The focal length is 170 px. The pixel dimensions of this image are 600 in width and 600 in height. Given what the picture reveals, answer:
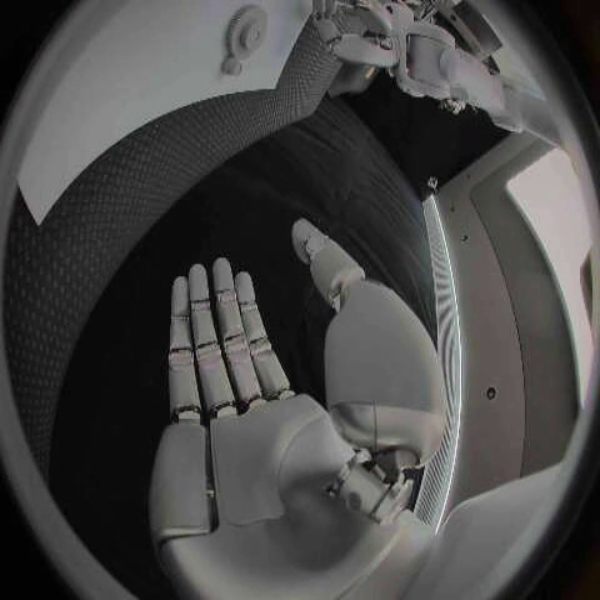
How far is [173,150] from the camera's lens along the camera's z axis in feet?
0.494

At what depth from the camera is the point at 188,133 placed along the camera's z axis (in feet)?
0.505

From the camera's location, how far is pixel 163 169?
0.154 m

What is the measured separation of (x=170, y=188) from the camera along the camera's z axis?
0.190 meters

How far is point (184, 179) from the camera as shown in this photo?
208 millimetres

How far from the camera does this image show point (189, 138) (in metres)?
0.162

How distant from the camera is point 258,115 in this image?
0.881 feet

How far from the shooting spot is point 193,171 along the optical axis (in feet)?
0.712

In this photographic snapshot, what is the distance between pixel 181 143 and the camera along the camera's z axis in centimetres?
15.6
